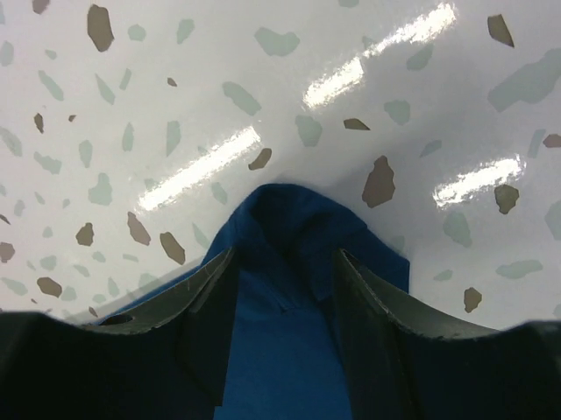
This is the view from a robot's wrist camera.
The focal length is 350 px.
Question: Looking at this photo, what's the depth of the navy cloth at (294, 210)? [m] Number only.
Answer: 0.158

Question: I'd like the distance from the camera to the surface at (146, 307). [m] Number only.
Answer: 0.084

Question: Which lies at a shorter distance from the camera: the surface at (242, 302) or the surface at (477, 52)?
Answer: surface at (477, 52)

Question: Is the surface at (416, 151) farther from the camera than the surface at (412, 320), or is it the other way around?
Answer: surface at (416, 151)

Question: How far would I have to move to get from the surface at (416, 151) to the surface at (188, 302) in a straight line? [m] Number only.
Answer: 0.104

Question: What's the depth to the surface at (188, 302)? [m] Number only.
Answer: 0.087

